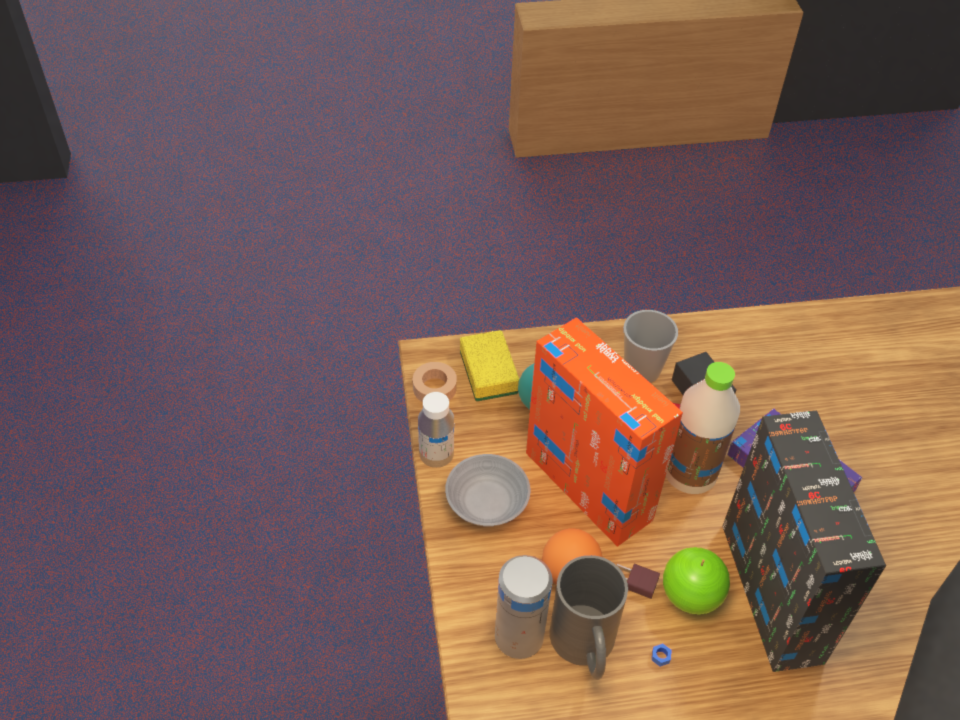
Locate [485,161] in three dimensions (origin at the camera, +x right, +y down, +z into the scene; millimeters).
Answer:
(16, -574, 3122)

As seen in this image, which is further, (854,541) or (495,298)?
(495,298)

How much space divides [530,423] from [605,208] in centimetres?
182.4

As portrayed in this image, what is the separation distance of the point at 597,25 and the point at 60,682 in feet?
6.610

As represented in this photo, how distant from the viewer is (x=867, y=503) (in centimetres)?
128.7

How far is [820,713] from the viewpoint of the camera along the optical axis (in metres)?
1.119

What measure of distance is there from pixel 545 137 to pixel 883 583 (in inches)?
82.26

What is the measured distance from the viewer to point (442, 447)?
127.6 centimetres

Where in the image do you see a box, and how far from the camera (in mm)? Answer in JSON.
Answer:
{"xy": [600, 430], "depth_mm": 1141}

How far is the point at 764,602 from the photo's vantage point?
1149 mm

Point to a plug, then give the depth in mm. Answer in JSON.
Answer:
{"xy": [641, 580], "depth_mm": 1196}

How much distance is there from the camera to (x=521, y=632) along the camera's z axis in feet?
3.602

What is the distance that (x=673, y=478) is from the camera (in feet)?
4.223

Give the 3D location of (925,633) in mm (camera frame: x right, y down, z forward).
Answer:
(420, 258, 1019)

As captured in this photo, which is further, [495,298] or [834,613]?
[495,298]

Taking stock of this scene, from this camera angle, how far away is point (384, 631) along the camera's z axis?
2.171 meters

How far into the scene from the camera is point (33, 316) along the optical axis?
106.18 inches

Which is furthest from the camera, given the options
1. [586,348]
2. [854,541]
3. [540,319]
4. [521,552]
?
[540,319]

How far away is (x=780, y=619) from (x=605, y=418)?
0.272 meters
